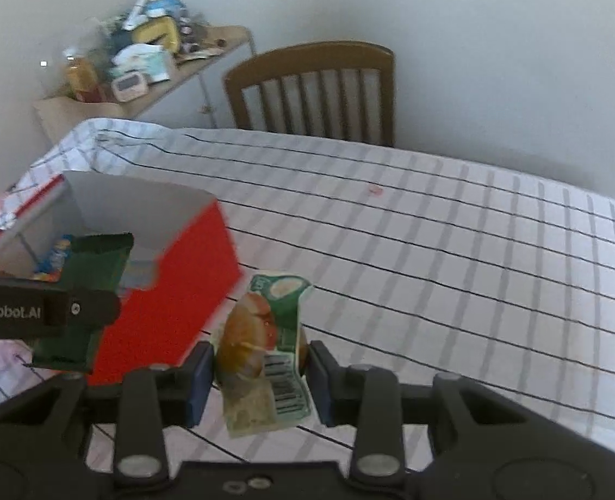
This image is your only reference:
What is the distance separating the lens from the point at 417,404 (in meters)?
0.088

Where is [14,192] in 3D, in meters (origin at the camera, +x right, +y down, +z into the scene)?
(-0.550, -0.113, 0.615)

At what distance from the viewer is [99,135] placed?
2.266ft

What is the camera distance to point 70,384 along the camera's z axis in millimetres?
76

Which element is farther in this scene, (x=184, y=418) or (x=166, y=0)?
(x=166, y=0)

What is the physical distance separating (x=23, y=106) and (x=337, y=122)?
0.877 metres

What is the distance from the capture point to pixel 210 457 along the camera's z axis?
293 millimetres

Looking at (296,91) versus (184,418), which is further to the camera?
(296,91)

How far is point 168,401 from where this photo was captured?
0.087 metres

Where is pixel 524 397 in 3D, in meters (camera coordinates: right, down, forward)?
(0.190, 0.124, 0.296)

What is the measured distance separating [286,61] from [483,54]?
550 millimetres

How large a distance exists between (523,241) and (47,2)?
122.4 cm

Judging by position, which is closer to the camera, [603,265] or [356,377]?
[356,377]

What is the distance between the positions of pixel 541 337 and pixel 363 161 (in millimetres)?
346

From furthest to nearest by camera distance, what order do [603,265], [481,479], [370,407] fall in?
[603,265], [370,407], [481,479]

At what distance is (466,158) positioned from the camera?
1.207 meters

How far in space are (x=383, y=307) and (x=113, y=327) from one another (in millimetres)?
245

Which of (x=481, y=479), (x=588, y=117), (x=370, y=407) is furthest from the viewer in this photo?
(x=588, y=117)

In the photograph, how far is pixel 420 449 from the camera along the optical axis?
0.919 feet

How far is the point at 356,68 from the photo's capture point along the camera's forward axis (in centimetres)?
97.6

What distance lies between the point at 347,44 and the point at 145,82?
0.514 meters

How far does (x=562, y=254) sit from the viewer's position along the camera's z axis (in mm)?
400

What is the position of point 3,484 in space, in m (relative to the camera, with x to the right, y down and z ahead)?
(-0.044, 0.035, 0.040)
